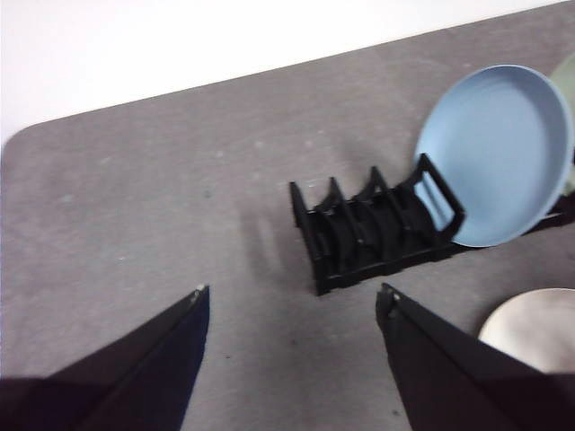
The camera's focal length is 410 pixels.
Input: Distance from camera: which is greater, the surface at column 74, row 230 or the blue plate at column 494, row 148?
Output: The surface at column 74, row 230, it's more distant.
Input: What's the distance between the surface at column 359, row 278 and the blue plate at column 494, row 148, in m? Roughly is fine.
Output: I'd say 0.22 m.
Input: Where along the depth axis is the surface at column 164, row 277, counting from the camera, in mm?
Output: Estimated at 527 mm.
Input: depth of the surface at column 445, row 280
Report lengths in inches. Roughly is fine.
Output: Somewhere near 19 in.
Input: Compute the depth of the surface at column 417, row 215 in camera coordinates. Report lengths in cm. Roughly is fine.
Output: I'd say 52 cm.
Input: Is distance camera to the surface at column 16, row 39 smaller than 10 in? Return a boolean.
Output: False
